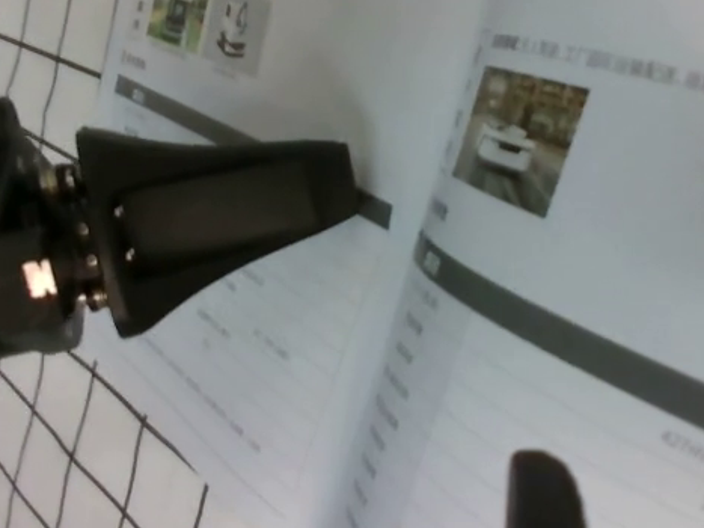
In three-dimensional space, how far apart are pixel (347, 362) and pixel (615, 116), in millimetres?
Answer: Approx. 123 mm.
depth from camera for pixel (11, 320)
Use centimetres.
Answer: Approx. 20.7 cm.
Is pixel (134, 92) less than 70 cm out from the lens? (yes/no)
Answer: Yes.
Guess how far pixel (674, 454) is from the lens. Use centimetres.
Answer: Approx. 16.5 cm.
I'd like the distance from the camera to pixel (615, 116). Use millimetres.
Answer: Approx. 181 mm.
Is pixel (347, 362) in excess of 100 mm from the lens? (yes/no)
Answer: Yes.
